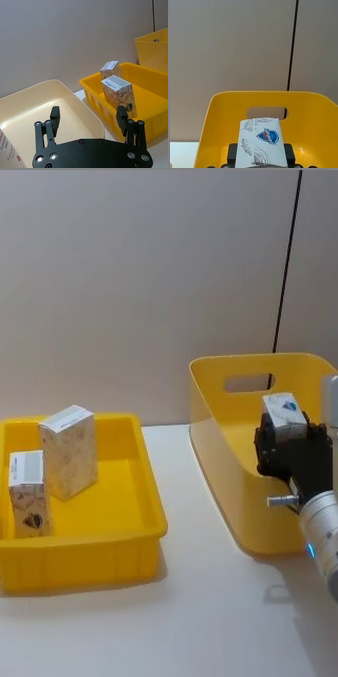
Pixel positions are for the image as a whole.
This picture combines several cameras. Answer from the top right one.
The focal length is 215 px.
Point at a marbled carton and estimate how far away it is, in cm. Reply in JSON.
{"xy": [261, 151], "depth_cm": 15.4}
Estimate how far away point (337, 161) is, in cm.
32.5
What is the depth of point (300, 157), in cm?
40.0
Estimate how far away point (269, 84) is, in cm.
40.1
